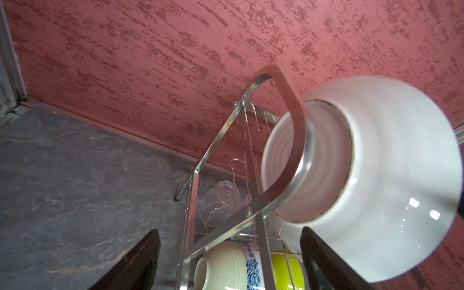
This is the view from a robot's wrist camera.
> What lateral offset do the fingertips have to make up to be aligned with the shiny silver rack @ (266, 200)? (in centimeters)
right by 3.2 cm
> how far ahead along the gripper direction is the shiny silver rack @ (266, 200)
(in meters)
0.039 m
